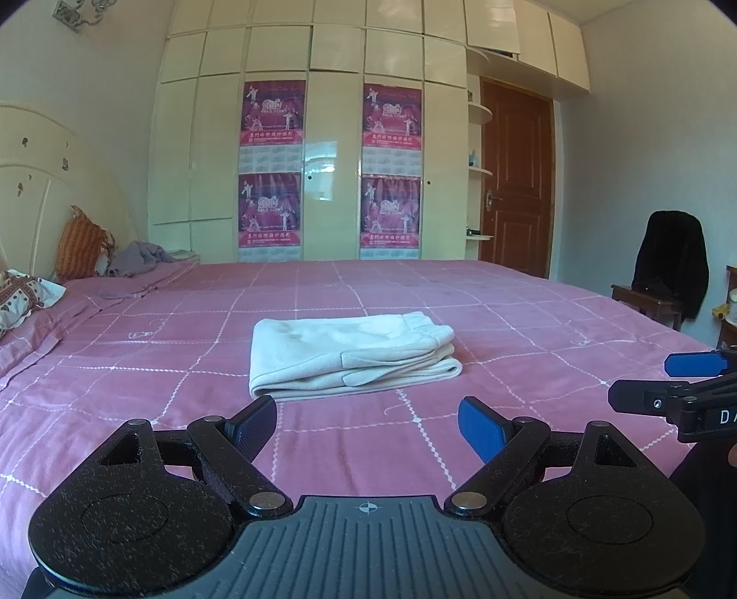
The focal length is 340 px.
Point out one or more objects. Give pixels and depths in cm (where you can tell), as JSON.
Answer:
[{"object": "black coat", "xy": [668, 262]}, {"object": "pink checked bedspread", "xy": [529, 331], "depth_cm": 67.7}, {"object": "wardrobe", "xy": [331, 152], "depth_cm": 193.8}, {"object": "brown door", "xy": [516, 184], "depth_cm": 276.1}, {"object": "cream pants", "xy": [350, 355], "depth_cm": 43.7}]

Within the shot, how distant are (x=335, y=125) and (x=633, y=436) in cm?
213.5

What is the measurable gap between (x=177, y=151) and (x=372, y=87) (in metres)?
1.294

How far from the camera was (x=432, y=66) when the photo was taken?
1.869 m

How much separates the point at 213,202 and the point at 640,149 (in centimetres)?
313.9

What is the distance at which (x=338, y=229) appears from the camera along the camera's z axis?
82.29 inches

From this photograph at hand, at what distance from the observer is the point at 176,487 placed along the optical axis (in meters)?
0.061

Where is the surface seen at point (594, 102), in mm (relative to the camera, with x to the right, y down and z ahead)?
(2039, -1969, 2159)

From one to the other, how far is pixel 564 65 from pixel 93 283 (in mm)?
3541

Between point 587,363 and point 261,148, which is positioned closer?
point 587,363

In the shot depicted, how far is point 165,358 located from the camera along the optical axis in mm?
507

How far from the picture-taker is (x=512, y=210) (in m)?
2.827

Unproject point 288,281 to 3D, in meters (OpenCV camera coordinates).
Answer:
(-0.260, -0.125, 1.091)

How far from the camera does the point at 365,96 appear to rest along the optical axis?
1.864 metres

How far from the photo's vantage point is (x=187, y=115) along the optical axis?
1.658 meters

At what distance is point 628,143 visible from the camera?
76.09 inches

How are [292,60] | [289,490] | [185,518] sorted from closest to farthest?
[185,518] < [289,490] < [292,60]

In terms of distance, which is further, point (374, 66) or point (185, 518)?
point (374, 66)
